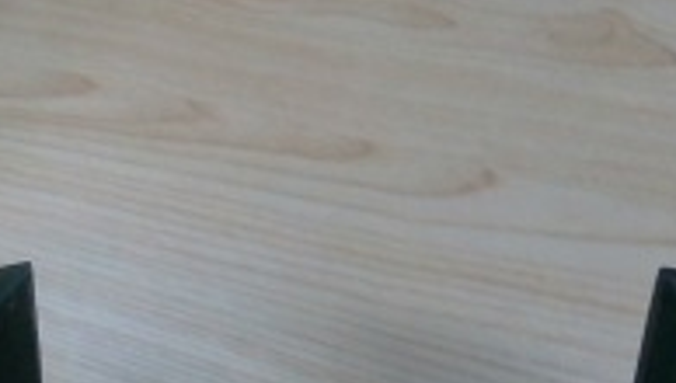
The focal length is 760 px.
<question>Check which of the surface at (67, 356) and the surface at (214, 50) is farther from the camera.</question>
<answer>the surface at (214, 50)</answer>
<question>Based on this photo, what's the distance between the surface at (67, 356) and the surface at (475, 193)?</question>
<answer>11.0 cm</answer>
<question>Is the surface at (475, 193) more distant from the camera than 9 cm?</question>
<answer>yes</answer>
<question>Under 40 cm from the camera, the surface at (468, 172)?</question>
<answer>yes</answer>
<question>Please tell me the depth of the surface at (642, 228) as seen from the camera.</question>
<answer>19.8 cm</answer>
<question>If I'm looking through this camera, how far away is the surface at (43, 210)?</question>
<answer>19.1 cm</answer>
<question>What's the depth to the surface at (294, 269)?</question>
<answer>18.4 cm</answer>
